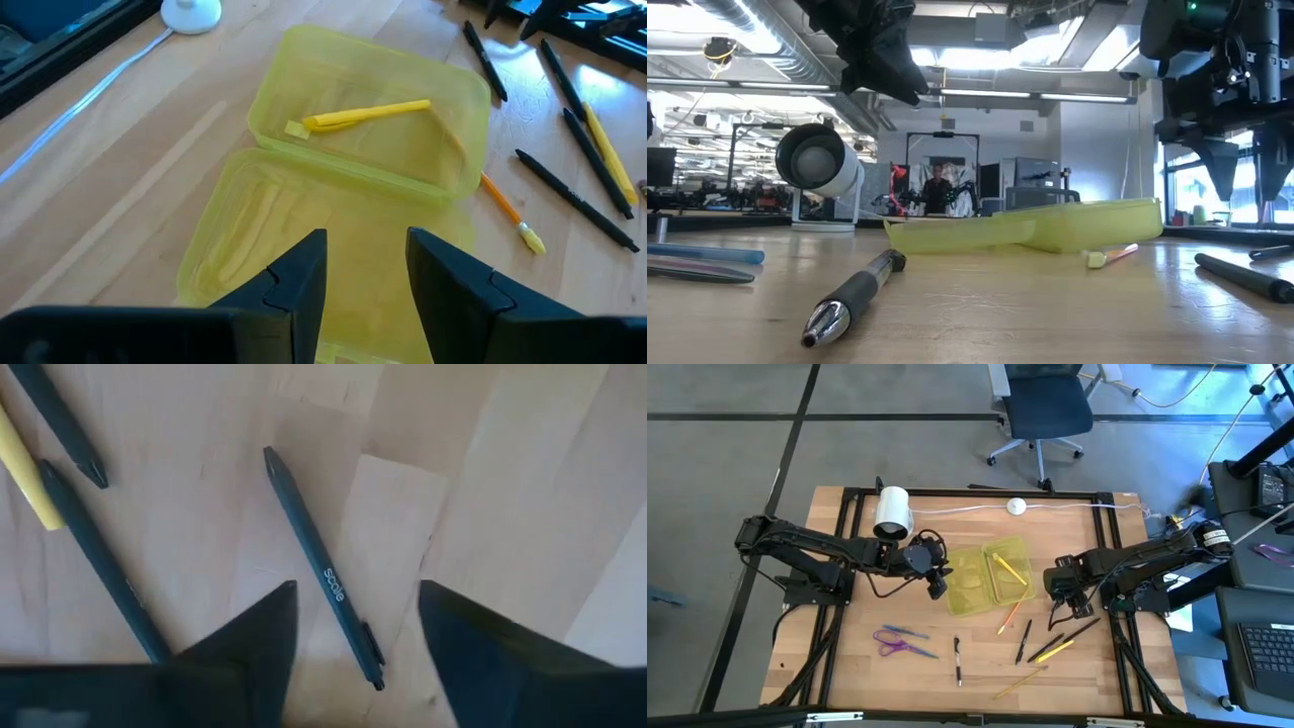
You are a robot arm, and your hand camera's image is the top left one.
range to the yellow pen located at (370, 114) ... 34.5 centimetres
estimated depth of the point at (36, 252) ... 25.3 centimetres
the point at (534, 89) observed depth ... 42.2 centimetres
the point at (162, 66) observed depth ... 36.2 centimetres
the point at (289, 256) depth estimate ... 8.3 centimetres
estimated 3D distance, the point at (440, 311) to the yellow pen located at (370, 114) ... 28.9 centimetres
